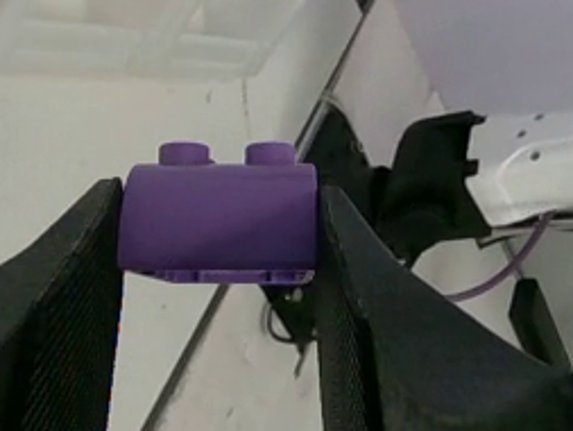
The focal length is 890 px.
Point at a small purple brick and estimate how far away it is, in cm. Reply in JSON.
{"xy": [200, 221], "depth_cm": 13.8}
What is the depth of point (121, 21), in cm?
51.5
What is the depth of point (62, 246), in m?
0.111
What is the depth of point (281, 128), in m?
0.695
